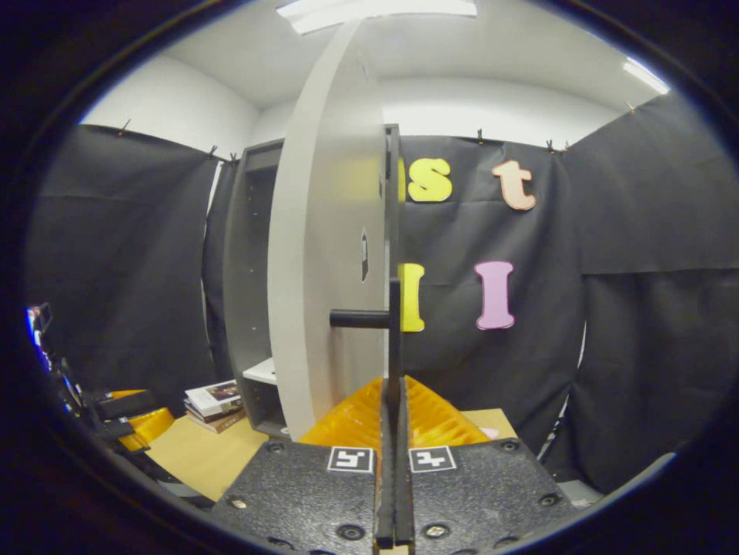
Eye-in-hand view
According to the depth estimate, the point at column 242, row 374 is 0.508 metres from the camera.
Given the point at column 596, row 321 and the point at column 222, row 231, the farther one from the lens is the point at column 222, row 231.
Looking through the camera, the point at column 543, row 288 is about 0.843 metres away.
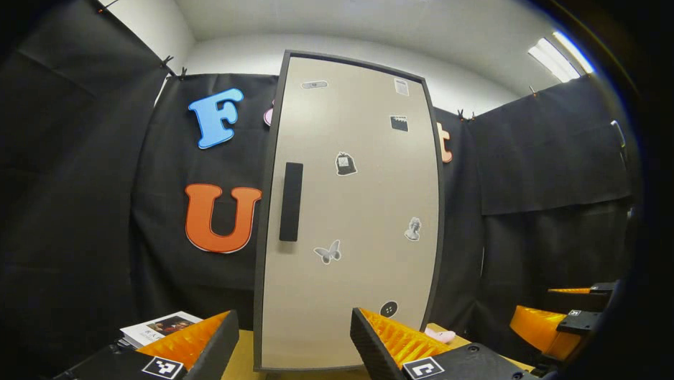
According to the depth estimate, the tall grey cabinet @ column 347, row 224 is 0.403 metres from the camera.
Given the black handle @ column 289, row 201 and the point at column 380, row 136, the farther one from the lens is the point at column 380, row 136.
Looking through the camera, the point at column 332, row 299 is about 0.372 metres away.
